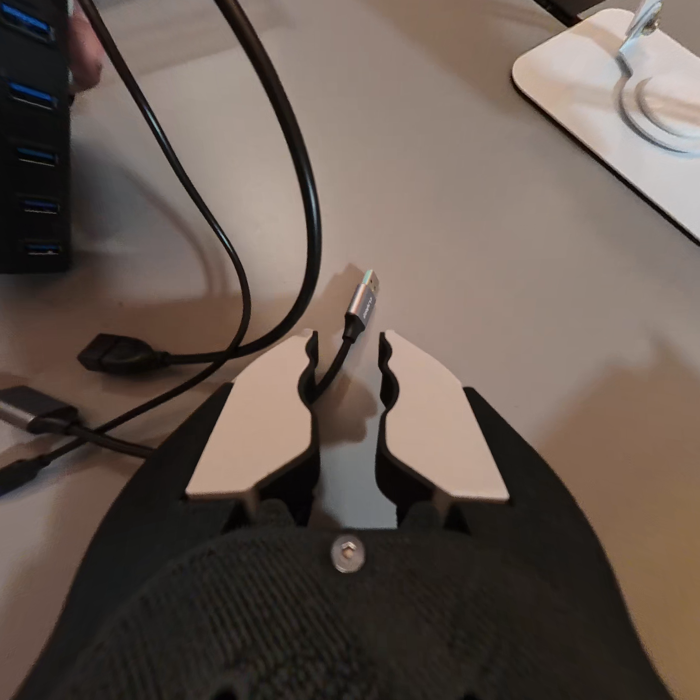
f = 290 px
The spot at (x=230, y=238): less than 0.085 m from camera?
no

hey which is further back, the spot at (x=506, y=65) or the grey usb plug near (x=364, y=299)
The farther one is the spot at (x=506, y=65).

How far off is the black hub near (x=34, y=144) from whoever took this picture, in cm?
It's 11.7 cm away.

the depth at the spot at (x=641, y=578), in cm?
I'd estimate 14.4 cm.

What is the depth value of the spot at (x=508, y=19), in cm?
It's 26.0 cm away.

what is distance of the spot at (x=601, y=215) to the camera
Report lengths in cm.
The depth is 20.7 cm.

